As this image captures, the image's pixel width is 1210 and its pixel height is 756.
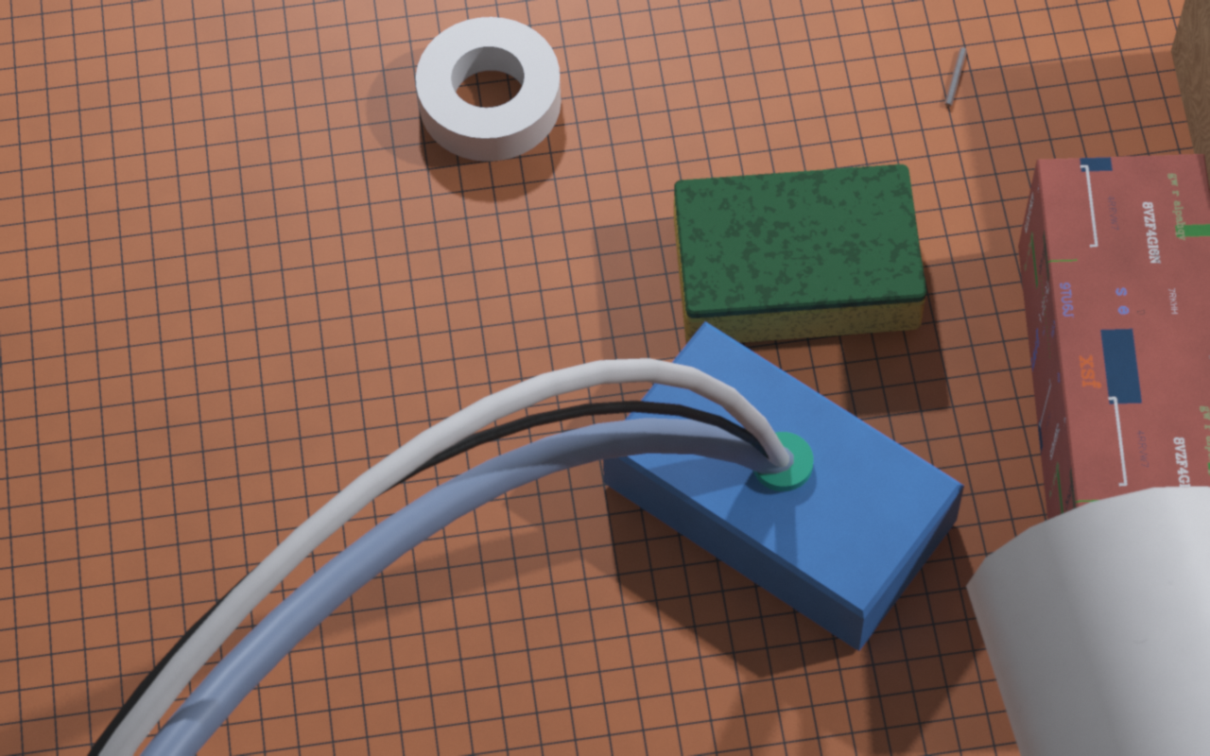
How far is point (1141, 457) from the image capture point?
3.672ft

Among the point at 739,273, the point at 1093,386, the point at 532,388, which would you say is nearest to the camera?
the point at 532,388

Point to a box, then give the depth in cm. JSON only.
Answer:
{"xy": [1118, 324], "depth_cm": 114.6}

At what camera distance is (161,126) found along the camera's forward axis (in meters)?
1.28

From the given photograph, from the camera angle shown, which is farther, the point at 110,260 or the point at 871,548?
the point at 110,260

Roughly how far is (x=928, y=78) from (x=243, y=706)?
1.339 ft

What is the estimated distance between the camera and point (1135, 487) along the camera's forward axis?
111.4 cm

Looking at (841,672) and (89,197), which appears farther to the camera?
(89,197)

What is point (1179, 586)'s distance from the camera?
774 mm

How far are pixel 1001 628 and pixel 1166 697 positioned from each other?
0.182ft

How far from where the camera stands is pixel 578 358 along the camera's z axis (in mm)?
1225

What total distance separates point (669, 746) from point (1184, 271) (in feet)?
0.91

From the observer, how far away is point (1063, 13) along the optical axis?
4.265 ft

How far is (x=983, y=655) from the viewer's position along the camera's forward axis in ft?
3.81

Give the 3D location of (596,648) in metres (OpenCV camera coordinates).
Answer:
(-0.003, 0.108, 1.164)

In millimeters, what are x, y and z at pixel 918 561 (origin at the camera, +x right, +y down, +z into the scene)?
(125, 73, 1162)

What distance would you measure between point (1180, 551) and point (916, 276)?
0.43 m

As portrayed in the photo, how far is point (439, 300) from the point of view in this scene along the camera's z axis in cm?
123.9
